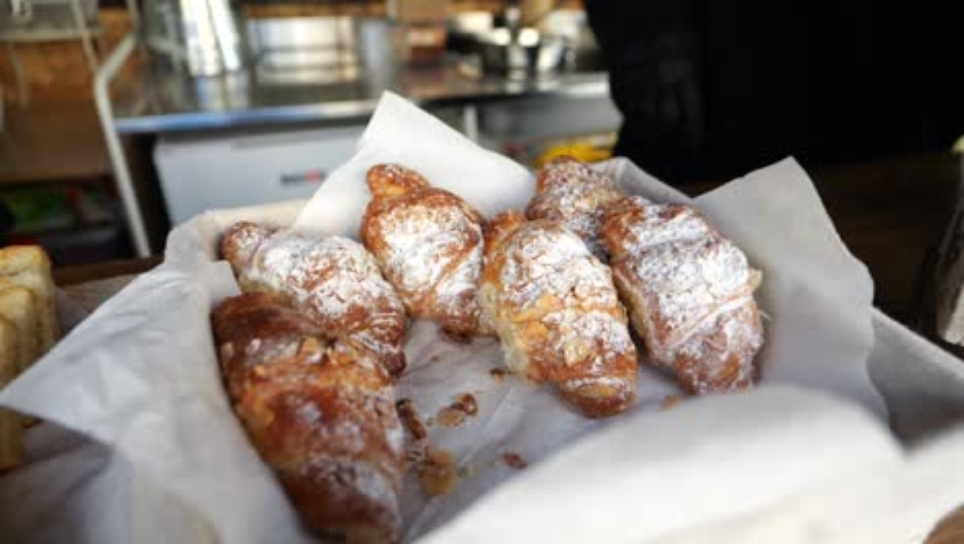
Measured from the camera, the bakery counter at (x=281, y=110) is 1.8 m away.
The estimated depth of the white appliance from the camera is 1.8 m.
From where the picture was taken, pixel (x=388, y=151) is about 1.1 m away.
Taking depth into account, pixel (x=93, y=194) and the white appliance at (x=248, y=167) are 0.5 m apart.
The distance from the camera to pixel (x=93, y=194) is 2.1 m.
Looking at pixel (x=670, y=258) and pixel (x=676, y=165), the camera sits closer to pixel (x=670, y=258).
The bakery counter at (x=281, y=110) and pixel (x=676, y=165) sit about 0.8 m from each other.
